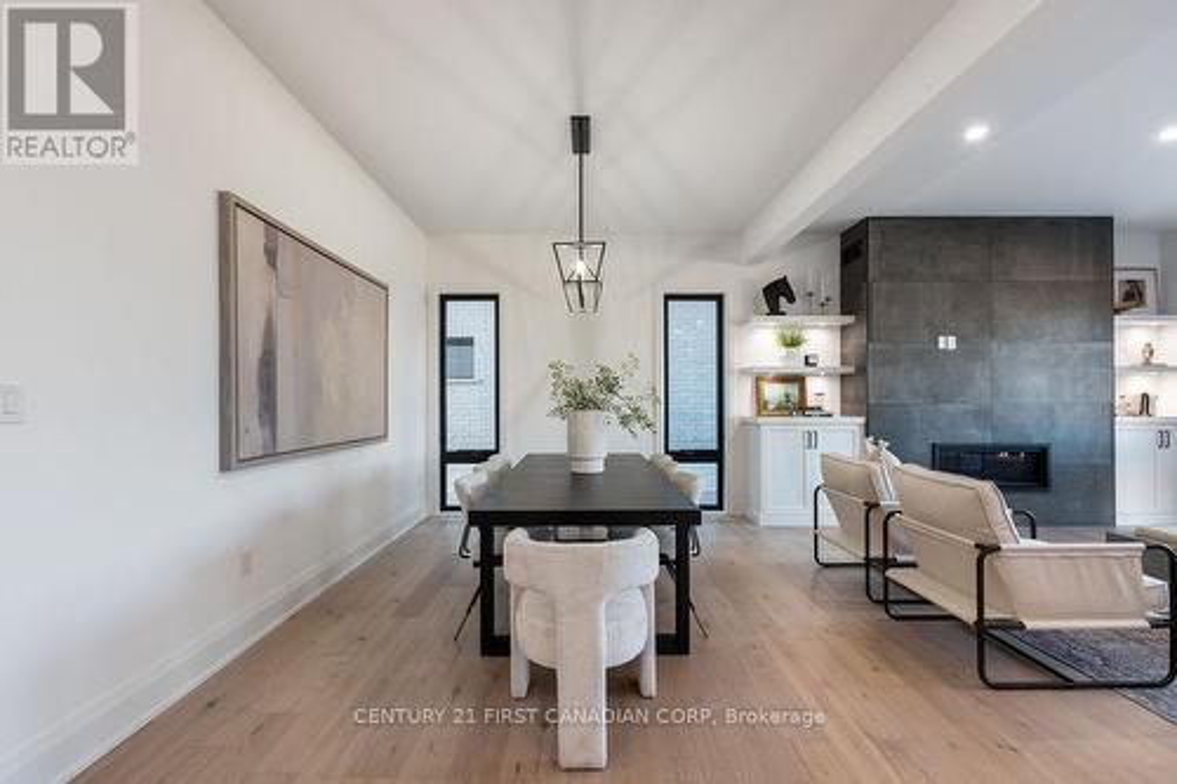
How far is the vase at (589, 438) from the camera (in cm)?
368.0
